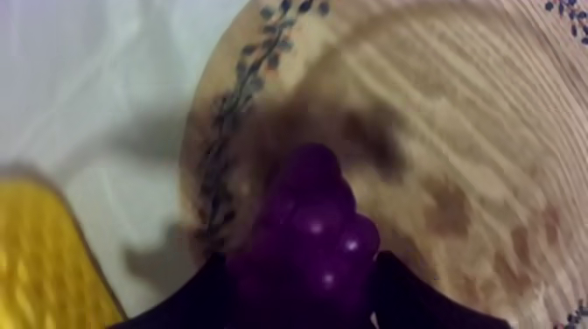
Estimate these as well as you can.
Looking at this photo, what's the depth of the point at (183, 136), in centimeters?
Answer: 19.6cm
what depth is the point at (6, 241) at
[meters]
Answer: 0.132m
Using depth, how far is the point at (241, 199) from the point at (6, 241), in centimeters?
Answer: 14.3cm
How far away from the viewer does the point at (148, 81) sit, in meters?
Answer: 0.196m
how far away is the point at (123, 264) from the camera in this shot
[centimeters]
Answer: 21.8cm
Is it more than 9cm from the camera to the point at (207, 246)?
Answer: Yes
